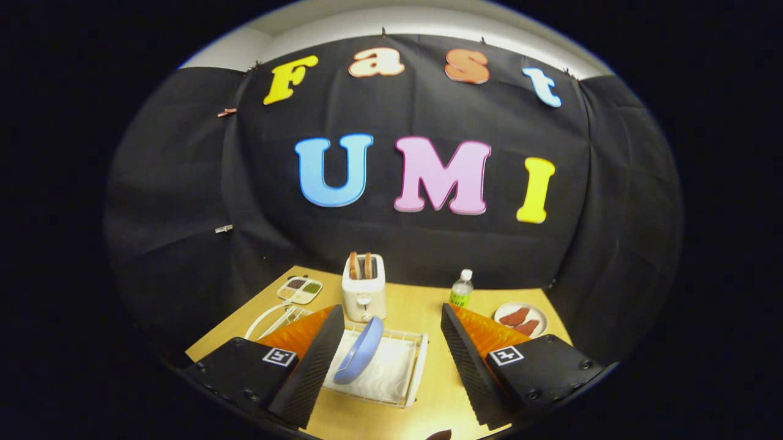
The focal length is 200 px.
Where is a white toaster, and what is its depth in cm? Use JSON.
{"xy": [364, 291], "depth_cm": 49.4}
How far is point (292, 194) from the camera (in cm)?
73.3
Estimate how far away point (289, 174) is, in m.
0.702
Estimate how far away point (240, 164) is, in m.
0.675
